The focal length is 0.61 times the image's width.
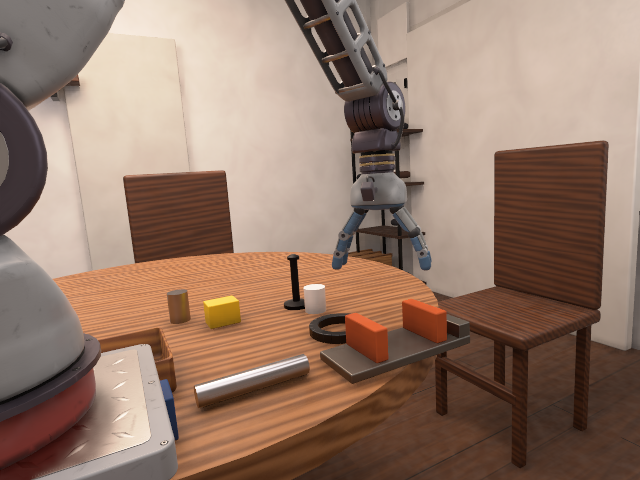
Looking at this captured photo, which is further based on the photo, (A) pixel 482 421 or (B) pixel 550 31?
(B) pixel 550 31

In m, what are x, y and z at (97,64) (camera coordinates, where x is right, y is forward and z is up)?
(-1.508, 2.712, 1.190)

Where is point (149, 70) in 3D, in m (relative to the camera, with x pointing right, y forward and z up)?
(-1.220, 2.863, 1.213)

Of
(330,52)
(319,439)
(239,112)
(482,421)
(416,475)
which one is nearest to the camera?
(319,439)

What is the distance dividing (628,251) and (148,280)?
225.4 cm

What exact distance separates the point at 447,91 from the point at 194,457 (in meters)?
3.05

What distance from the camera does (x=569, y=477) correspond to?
1.31 meters

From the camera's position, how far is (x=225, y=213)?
1.89m

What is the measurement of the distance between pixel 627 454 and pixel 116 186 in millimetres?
3116

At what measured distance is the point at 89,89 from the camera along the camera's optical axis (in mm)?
2706

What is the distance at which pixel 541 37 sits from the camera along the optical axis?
7.512 ft

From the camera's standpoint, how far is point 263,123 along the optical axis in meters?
3.37

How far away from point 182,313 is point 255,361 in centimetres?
26.1

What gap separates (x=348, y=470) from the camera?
4.598 feet

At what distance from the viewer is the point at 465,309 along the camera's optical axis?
1.54m

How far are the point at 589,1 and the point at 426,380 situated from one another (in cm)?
209.8

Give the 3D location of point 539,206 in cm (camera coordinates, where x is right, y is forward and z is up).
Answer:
(86.1, 156.9, 13.1)

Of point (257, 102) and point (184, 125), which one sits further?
point (257, 102)

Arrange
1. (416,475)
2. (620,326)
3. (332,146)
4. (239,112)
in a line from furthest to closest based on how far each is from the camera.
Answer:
(332,146), (239,112), (620,326), (416,475)

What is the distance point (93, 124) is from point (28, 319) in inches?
115.69

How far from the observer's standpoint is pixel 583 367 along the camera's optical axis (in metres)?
1.48

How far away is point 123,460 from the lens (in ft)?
0.85
